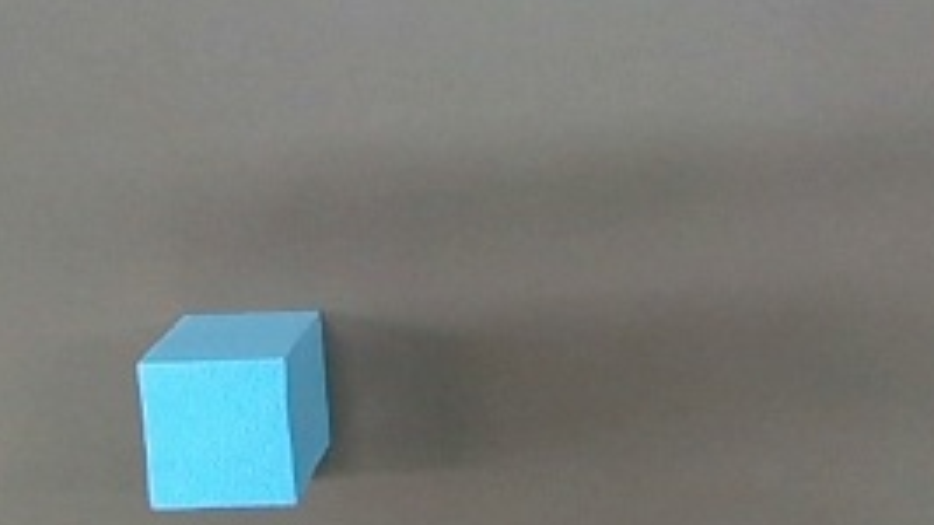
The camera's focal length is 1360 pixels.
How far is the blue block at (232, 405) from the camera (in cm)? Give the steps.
Physical size ~ 7.7 cm
Opposite edges: (230, 317), (236, 505)
Size in the image = sqrt((236 - 230)**2 + (505 - 317)**2) = 188 px
Depth = focal length * physical size / size in the image = 1360 * 7.7 / 188 = 55.7 cm
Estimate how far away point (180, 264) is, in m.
0.581
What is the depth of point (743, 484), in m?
0.583
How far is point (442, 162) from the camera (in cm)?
56.8
